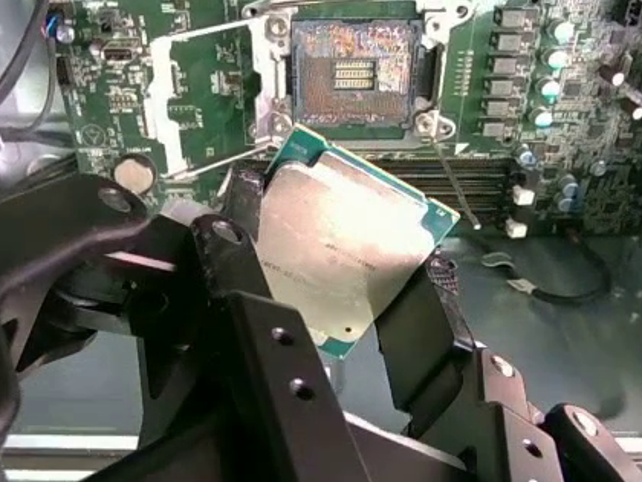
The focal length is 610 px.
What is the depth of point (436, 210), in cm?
14.2
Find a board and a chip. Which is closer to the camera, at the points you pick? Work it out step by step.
Board: pixel (599, 172), depth ≈ 31.1 cm
Chip: pixel (343, 237), depth ≈ 14.4 cm
Depths: 14.4 < 31.1
Closer: chip
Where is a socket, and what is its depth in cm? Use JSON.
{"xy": [358, 66], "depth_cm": 28.3}
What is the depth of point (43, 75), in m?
0.306
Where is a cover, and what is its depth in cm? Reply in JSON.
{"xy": [162, 72], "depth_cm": 24.2}
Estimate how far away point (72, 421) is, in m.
0.225
